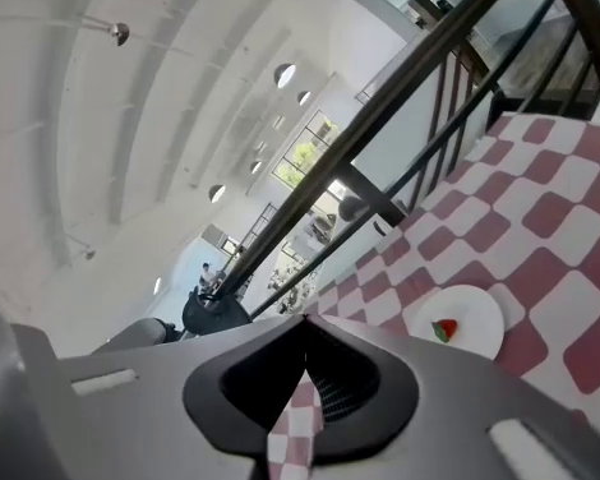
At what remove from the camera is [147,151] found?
115.54 inches

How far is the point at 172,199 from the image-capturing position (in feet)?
15.481

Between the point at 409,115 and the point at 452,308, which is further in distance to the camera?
the point at 409,115

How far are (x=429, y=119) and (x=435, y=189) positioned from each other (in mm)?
1744

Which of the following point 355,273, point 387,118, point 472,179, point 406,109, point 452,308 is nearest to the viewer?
point 452,308

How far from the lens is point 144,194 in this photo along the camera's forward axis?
370.5 centimetres

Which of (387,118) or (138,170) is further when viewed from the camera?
(138,170)

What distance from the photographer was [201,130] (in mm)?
3788

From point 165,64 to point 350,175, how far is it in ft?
11.468

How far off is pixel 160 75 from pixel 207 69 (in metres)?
1.052

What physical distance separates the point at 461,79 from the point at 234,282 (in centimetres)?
269.8

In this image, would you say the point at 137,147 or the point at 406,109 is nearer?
the point at 406,109

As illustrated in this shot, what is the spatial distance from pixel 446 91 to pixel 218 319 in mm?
2645

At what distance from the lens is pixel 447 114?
142.7 centimetres

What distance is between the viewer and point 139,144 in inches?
104.32

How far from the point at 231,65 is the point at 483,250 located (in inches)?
185.98

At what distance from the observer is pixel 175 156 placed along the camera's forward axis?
12.363 ft

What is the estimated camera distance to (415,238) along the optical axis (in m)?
0.439

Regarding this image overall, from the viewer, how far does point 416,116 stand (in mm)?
1508

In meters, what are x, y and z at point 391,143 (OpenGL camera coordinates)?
(0.903, 0.939, -1.652)

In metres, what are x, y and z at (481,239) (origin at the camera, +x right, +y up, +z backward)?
(0.334, -0.008, -0.278)

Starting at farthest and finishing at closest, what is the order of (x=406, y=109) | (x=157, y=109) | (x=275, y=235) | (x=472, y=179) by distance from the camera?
(x=157, y=109)
(x=406, y=109)
(x=275, y=235)
(x=472, y=179)

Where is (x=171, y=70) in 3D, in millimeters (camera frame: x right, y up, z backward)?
(-2098, 2613, -2089)
